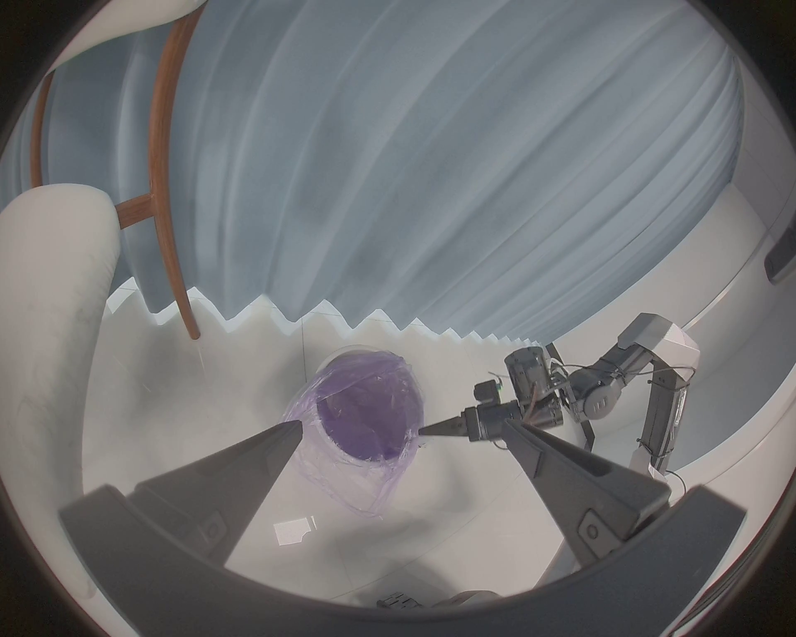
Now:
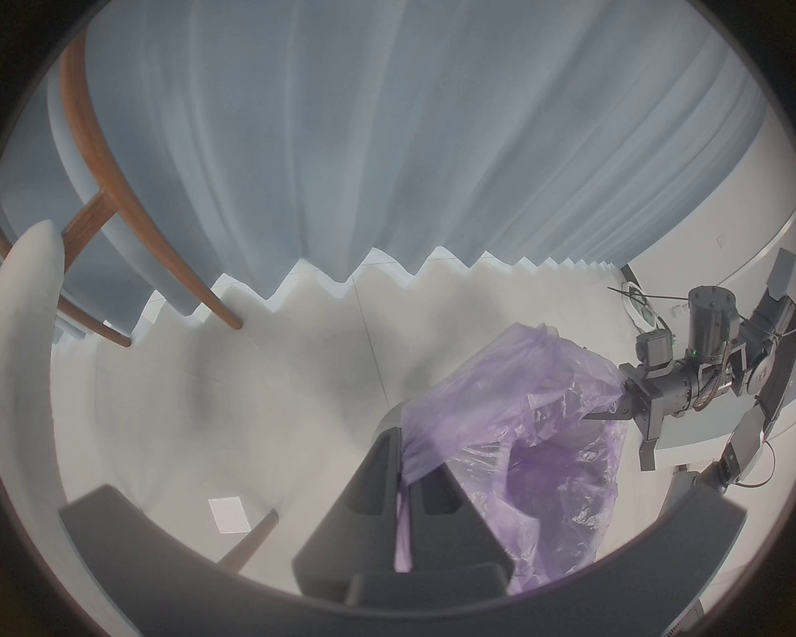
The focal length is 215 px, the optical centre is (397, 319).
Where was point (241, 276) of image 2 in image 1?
[211, 294]
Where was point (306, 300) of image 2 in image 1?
[258, 329]
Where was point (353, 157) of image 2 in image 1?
[325, 234]
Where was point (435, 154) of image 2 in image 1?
[384, 241]
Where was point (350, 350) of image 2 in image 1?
[288, 379]
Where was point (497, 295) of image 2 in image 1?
[422, 357]
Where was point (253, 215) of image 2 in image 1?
[241, 250]
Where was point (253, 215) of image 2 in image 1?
[241, 251]
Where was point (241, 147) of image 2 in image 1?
[251, 202]
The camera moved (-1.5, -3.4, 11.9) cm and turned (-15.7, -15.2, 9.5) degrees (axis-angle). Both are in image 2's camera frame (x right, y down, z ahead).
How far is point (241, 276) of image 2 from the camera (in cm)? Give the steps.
Match in image 1: (211, 294)
Lens distortion: too large to triangulate
Depth by eye: about 41.8 cm
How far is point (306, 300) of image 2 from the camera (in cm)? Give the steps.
Match in image 1: (258, 329)
Lens distortion: too large to triangulate
Depth by eye: about 51.9 cm
